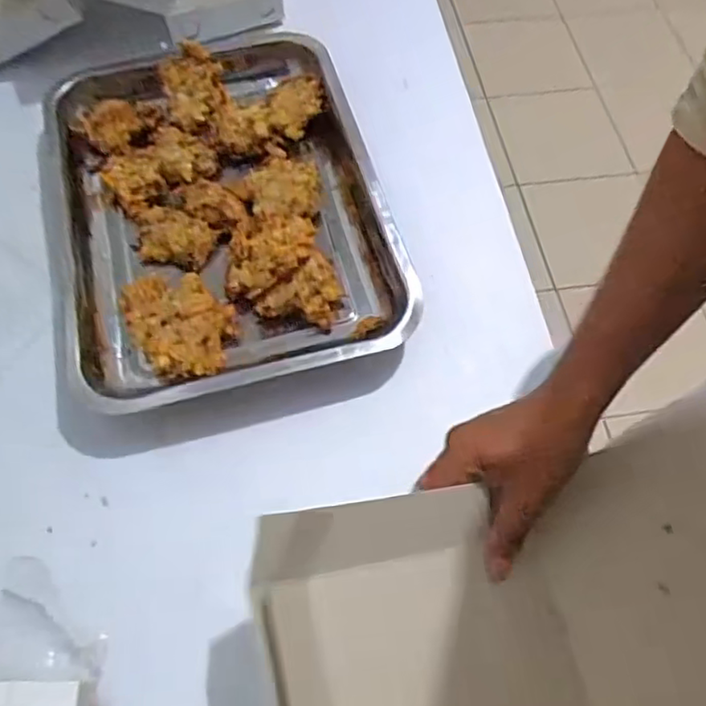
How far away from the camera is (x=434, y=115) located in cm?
83.7

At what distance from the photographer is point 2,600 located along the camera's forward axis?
407 mm

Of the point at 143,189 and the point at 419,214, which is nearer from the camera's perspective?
the point at 143,189

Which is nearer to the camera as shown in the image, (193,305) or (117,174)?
(193,305)

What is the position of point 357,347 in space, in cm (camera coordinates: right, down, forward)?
(0.3, -0.4, 45.3)

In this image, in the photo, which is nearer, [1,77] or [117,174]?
[117,174]

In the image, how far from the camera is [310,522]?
356 millimetres

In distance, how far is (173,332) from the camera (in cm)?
47.9

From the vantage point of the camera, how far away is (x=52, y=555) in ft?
1.378

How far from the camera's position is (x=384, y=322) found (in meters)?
0.495

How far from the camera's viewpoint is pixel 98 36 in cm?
60.3

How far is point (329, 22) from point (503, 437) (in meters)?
0.516

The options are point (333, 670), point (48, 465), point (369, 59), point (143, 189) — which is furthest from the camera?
point (369, 59)

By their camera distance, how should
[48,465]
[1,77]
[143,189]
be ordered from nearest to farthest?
[48,465] → [143,189] → [1,77]

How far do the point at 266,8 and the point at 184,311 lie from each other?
34.7 centimetres

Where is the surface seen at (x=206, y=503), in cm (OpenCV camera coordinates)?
(-11.5, 11.8, 50.4)

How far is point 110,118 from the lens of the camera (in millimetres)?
561

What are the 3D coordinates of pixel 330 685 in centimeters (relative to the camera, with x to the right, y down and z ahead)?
(-1.3, 18.4, 35.7)

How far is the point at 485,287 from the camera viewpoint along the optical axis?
3.139ft

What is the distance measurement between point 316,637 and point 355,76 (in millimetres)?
630

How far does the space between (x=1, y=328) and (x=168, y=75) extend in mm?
263

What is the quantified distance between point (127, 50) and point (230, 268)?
28.8cm

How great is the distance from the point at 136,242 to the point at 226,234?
7.4cm
